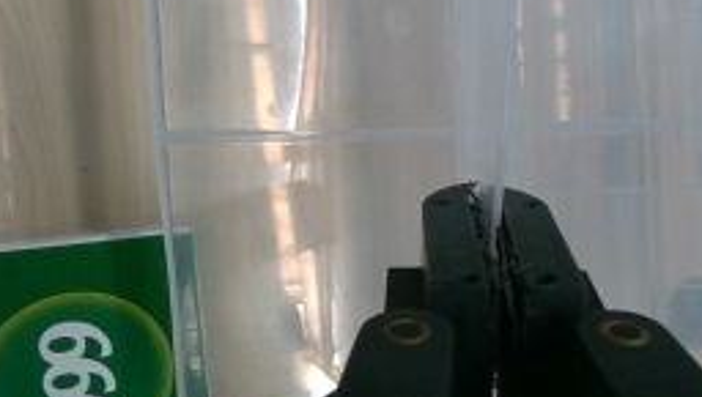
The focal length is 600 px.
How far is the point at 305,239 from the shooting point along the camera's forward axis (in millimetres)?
292

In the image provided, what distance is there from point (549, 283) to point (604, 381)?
0.020 m

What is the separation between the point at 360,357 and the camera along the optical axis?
0.224 feet

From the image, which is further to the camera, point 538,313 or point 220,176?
point 220,176

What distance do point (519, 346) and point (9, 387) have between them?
0.168 metres

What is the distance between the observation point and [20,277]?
18.8 cm

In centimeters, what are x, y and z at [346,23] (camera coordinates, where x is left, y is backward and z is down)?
(0.1, -29.6, -8.7)

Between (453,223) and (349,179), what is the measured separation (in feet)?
0.659

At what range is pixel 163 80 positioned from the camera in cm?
27.4

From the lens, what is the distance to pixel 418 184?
30.7 centimetres

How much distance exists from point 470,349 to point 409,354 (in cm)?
1.6

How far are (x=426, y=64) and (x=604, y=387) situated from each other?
0.264 meters

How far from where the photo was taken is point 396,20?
30.4 centimetres

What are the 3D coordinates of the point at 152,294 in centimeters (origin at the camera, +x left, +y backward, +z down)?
(6.1, -19.7, 3.0)

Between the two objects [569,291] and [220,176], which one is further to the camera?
[220,176]

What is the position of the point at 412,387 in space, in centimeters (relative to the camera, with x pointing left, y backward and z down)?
(-0.7, -6.3, 2.0)

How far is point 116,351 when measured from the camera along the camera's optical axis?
0.195 metres

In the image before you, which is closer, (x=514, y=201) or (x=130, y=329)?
(x=514, y=201)

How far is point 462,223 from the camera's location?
0.098 metres

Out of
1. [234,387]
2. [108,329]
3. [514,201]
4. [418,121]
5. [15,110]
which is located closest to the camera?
[514,201]

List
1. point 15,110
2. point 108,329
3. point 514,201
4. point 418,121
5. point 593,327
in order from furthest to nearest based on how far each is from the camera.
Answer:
point 418,121 > point 15,110 > point 108,329 > point 514,201 > point 593,327

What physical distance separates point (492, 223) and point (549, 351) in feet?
0.108

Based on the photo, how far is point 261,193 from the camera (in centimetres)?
28.6
